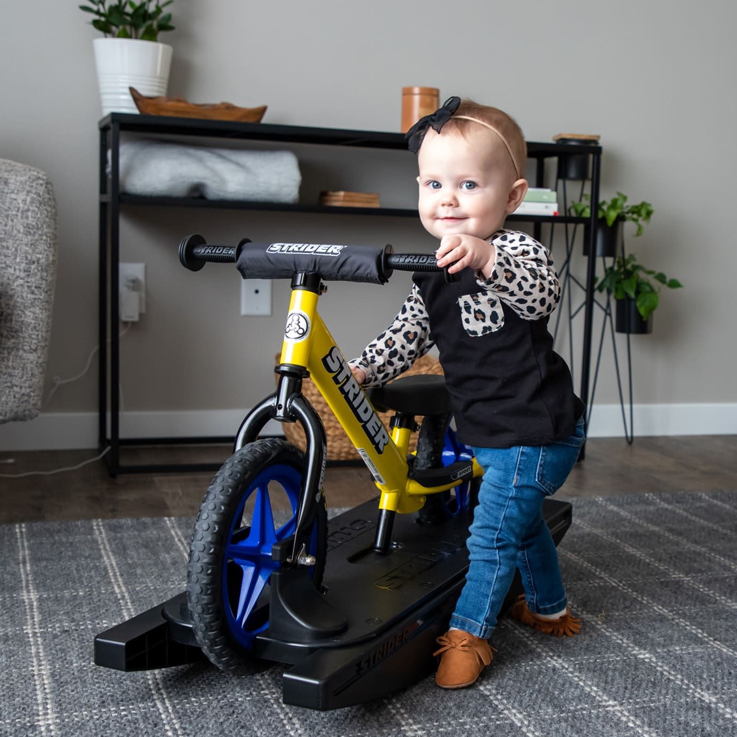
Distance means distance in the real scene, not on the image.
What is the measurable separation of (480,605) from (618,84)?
6.66 ft

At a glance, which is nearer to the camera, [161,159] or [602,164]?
[161,159]

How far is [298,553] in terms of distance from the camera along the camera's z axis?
3.66 ft

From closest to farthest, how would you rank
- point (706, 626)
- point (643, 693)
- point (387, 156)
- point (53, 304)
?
point (643, 693) → point (706, 626) → point (53, 304) → point (387, 156)

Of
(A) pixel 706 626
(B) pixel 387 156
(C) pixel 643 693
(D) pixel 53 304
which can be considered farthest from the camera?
(B) pixel 387 156

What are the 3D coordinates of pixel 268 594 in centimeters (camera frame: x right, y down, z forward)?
(-12, 28, 115)

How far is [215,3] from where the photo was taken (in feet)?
7.93

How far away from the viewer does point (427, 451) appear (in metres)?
1.45

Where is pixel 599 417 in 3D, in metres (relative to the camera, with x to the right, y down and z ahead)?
(0.70, 0.15, 2.86)

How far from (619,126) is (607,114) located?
2.2 inches

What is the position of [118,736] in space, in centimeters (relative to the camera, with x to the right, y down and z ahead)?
(-28, 41, 103)

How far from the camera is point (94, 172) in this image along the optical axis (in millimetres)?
2383

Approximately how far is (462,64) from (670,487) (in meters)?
1.28

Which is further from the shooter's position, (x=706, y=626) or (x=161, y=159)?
(x=161, y=159)

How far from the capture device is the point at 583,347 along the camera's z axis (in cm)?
254

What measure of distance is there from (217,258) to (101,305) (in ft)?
4.14

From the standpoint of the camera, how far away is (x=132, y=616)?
4.37 feet

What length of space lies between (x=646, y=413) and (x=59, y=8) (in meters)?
2.01

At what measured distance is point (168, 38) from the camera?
2.38 m

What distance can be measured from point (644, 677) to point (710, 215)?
2.04 m

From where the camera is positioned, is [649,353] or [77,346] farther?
[649,353]

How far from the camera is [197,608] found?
1039mm

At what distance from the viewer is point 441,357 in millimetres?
1326
